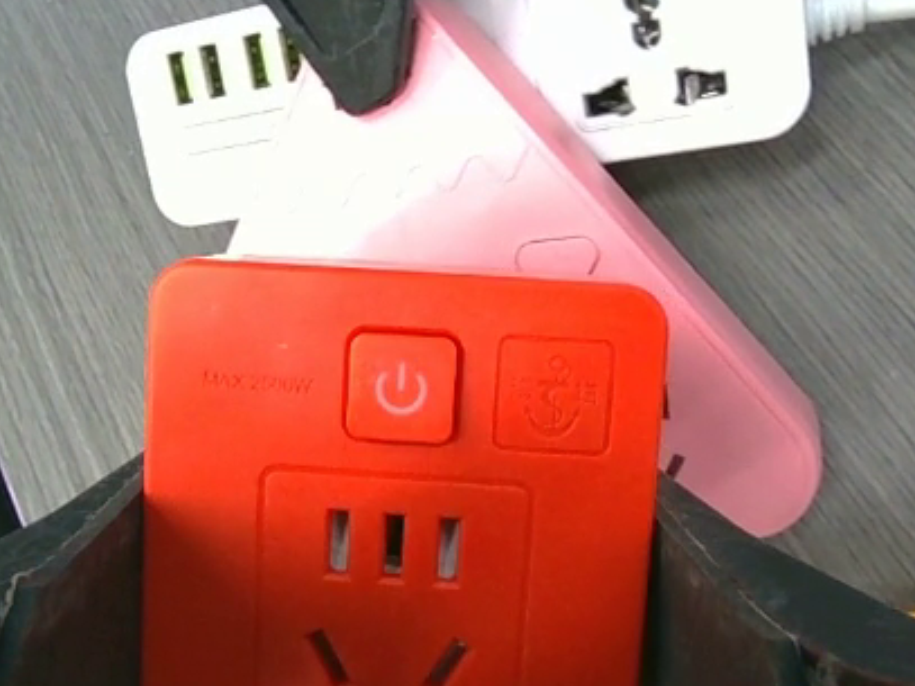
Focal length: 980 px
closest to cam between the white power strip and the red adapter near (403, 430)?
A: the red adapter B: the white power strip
A
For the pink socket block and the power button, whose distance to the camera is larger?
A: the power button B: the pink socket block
B
